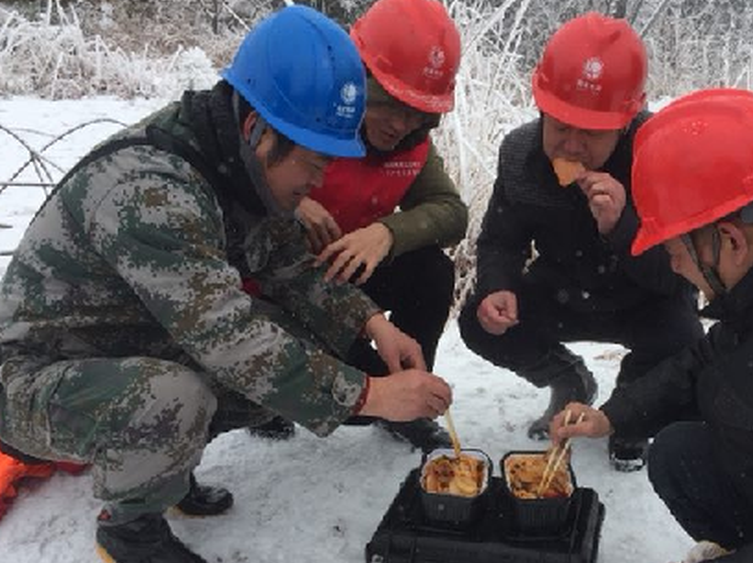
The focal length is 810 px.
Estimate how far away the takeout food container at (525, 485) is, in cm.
197.9
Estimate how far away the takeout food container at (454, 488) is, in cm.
195.8
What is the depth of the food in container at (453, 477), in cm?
205.9
